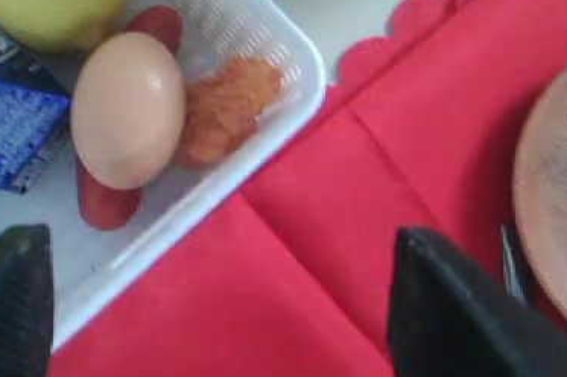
Is the red sausage seen at x=107, y=209 within a radius of 38 cm around the gripper fingertips? Format: JSON
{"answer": true}
To reach the cloth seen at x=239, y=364, how far do I go left or right, up or down, forward or back (centimetres)? Format: JSON Use signs: + is left and down and forward.
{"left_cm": -0.6, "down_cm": 14.5, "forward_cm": 14.7}
Left or right of the gripper: the tan egg seen at x=129, y=91? Format: JSON
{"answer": "left"}
How far must you still advance to be level with the tan egg seen at x=129, y=91 (centimetres)? Format: JSON
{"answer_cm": 14.2}
